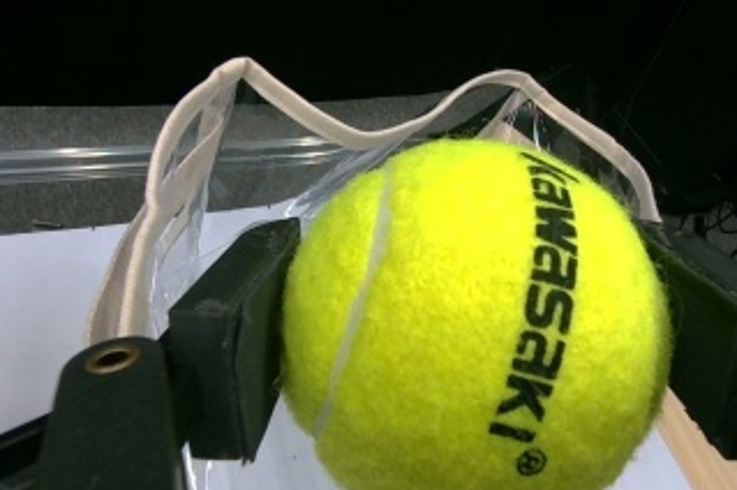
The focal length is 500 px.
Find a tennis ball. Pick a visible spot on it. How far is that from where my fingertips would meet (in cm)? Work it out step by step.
Where the fingertips would meet: pixel (461, 260), depth ~ 11.2 cm
Tennis ball: pixel (479, 324), depth ~ 6.6 cm
Ahead = object depth - fingertip depth = 6.6 - 11.2 = -4.6 cm
Right of the fingertips ~ -0.1 cm
Down from the fingertips ~ 0.5 cm
Total distance = sqrt(ahead**2 + right**2 + down**2) = sqrt((-4.6)**2 + (-0.1)**2 + 0.5**2) = 4.6 cm
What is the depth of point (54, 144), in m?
1.195
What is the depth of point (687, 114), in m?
1.393
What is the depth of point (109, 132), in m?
1.254
